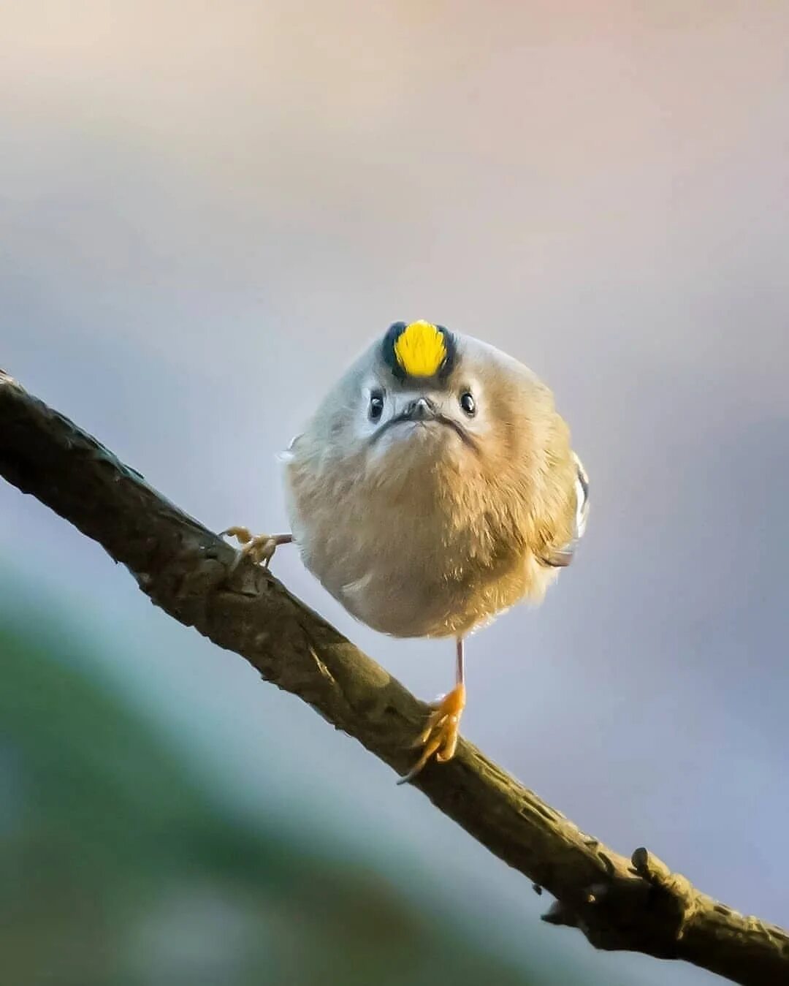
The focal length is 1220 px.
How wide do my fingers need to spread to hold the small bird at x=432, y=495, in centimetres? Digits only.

5.6

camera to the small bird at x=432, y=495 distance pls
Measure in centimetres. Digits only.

18.0

